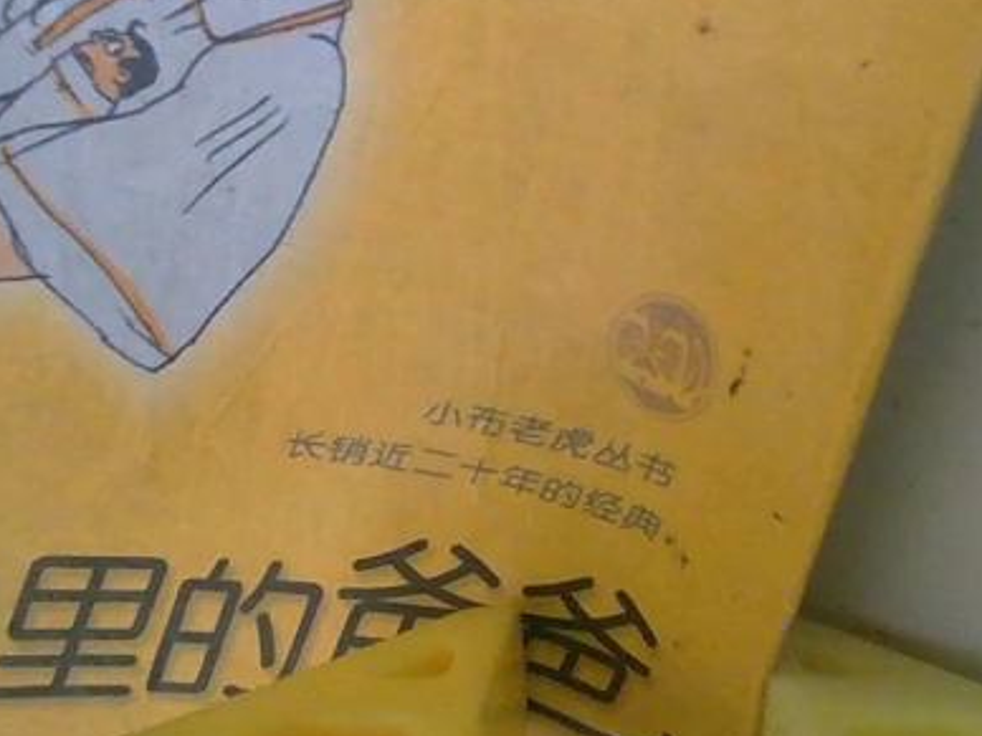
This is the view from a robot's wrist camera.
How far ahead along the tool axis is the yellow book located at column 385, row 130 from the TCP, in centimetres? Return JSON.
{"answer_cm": 1.2}

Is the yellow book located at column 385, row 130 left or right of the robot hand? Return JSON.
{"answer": "left"}

